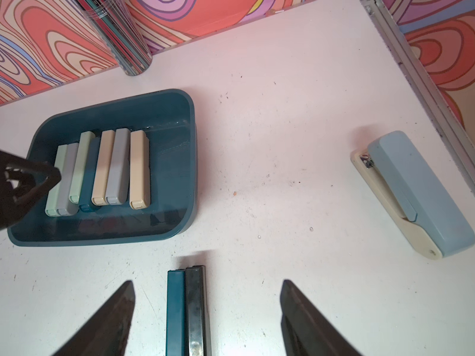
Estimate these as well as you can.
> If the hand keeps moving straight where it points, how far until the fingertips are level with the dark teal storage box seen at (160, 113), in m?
0.357 m.
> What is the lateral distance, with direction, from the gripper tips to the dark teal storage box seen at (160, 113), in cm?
Left: 10.6 cm.
